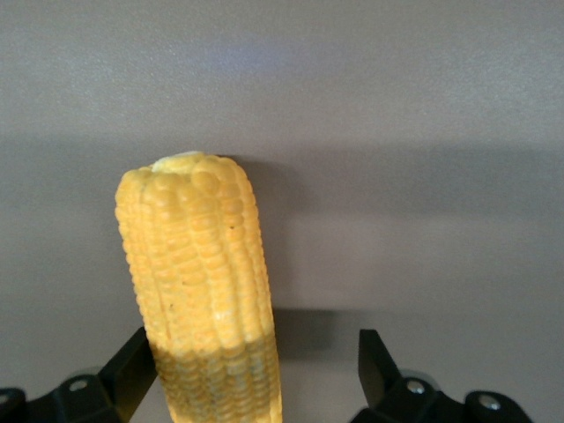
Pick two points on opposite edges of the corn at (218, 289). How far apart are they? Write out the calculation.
Real size ≈ 4.8 cm
Edges: (137, 302), (268, 282)
Size in the image = √((268 − 137)² + (302 − 282)²) = 133 px
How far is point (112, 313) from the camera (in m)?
0.165
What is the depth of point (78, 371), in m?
0.167
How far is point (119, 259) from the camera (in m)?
0.158
